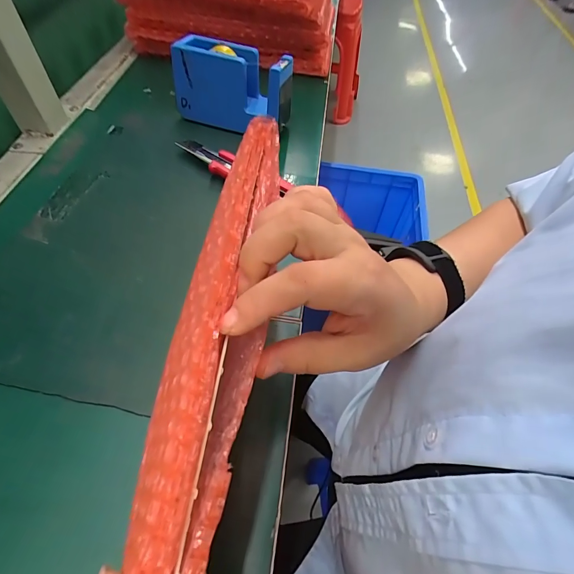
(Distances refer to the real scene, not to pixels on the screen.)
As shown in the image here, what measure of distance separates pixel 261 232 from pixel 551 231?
17.0 cm

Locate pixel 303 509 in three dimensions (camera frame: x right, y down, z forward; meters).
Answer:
(0.037, 0.508, 0.805)

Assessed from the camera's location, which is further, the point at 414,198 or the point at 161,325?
the point at 414,198

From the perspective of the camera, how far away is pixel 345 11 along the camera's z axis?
1602 mm

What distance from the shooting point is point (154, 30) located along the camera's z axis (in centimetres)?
49.1

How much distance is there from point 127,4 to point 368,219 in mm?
793

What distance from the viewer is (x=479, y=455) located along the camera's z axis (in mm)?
154

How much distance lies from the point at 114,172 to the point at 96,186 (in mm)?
26

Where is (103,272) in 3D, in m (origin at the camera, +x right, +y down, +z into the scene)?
(-0.154, -0.013, 0.296)

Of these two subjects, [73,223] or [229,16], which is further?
[229,16]

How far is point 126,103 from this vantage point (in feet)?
1.487

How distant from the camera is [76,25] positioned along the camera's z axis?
47.7 centimetres

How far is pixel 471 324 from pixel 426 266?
61 millimetres

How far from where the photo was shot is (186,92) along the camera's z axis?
40.5 centimetres

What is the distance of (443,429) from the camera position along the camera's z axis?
0.177 m

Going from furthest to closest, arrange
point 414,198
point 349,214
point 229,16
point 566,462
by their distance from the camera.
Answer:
point 349,214 → point 414,198 → point 229,16 → point 566,462

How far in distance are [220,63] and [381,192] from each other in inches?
30.17

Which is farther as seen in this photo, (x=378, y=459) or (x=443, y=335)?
(x=378, y=459)

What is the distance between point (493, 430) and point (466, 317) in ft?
0.211

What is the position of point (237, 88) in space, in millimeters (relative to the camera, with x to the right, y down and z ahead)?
(-55, -221, 392)

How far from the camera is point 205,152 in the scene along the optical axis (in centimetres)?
38.1

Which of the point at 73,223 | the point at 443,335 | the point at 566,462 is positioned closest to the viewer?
the point at 566,462

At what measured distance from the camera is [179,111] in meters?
0.425
